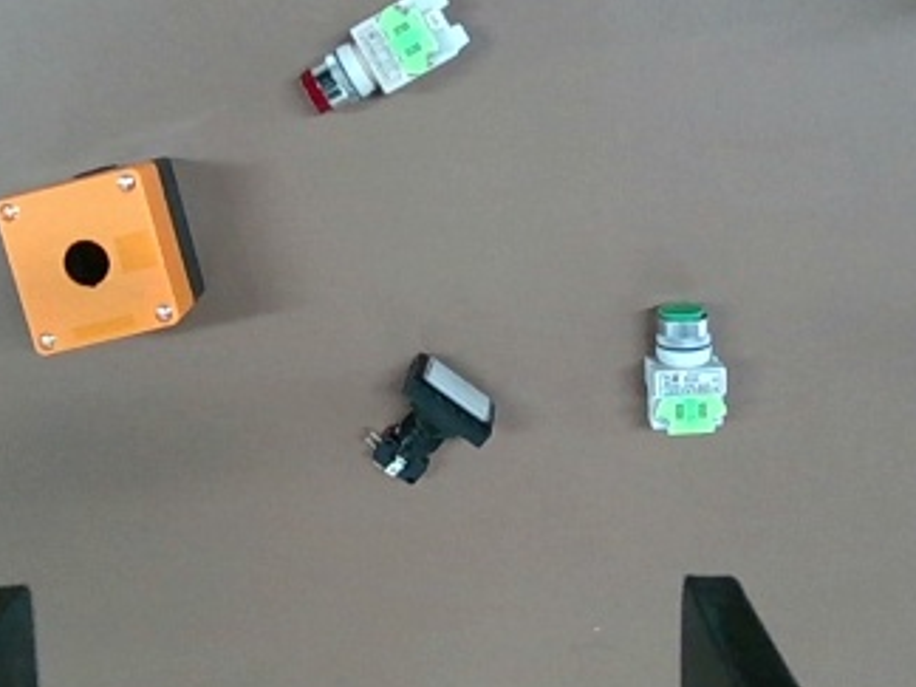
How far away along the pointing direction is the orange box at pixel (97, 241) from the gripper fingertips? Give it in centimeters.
35.0 centimeters or so.
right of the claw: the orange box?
No
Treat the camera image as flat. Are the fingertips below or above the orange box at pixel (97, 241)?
The fingertips appear below the orange box at pixel (97, 241) in the camera image.
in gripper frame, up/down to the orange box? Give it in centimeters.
Roughly 0.8 centimeters up.
